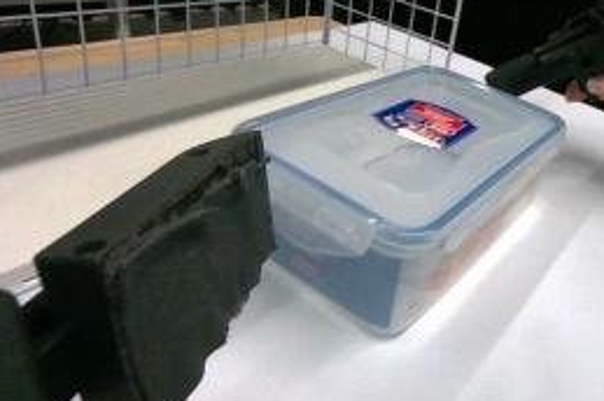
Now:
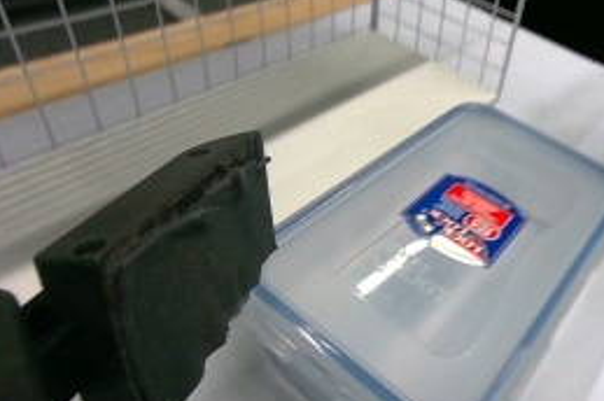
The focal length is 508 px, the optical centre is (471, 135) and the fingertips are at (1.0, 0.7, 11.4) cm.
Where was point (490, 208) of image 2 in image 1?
[447, 119]
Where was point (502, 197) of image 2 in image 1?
[457, 114]
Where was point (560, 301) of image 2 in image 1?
[508, 174]
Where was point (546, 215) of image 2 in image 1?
[495, 129]
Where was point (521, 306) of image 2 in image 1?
[473, 175]
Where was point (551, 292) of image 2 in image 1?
[500, 170]
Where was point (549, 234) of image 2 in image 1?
[497, 138]
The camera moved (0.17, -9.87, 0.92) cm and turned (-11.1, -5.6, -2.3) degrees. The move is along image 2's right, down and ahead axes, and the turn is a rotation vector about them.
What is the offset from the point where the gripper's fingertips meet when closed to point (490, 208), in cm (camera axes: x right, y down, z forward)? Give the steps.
Match in image 1: (447, 119)
Lens distortion: small
Corrected for the turn = (447, 119) rotated by (11.1, 5.6, 2.3) degrees = (500, 19)
Disparity in y = 19 - 208 = -189 px
Pixels from centre = 19 - 135 = -116 px
Depth = (focal length · move down - pixels from centre · move ahead) / disparity = (508 · (-9.87) - (-116) · 0.92) / (-189) = (-5013.96 - (-106.72)) / (-189) = -4907.24 / (-189) = 26.0 cm
Right of the camera = (x - centre x) · depth / focal length = (490 - 471) · 26.0 / 508 = 1.0 cm
Down from the camera = (y - centre y) · depth / focal length = (208 - 135) · 26.0 / 508 = 3.7 cm
From the fingertips = (right, down, depth) - fingertips = (1.0, 3.7, 26.0) - (1.0, 0.7, 11.4) = (0.0, 3.0, 14.6) cm
Would the fingertips close on that exact spot? no
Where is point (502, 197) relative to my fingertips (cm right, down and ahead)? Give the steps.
Match in image 1: (457, 114)
Lens distortion: small
Corrected for the turn = (457, 114) rotated by (11.1, 5.6, 2.3) degrees = (510, 14)
Disparity in y = 14 - 197 = -183 px
Pixels from centre = 14 - 135 = -121 px
Depth = (focal length · move down - pixels from centre · move ahead) / disparity = (508 · (-9.87) - (-121) · 0.92) / (-183) = (-5013.96 - (-111.32)) / (-183) = -4902.64 / (-183) = 26.8 cm
Right of the camera = (x - centre x) · depth / focal length = (502 - 471) · 26.8 / 508 = 1.6 cm
Down from the camera = (y - centre y) · depth / focal length = (197 - 135) · 26.8 / 508 = 3.3 cm
From the fingertips = (right, down, depth) - fingertips = (1.6, 3.3, 26.8) - (1.0, 0.7, 11.4) = (0.6, 2.6, 15.4) cm
Would the fingertips close on that exact spot? no
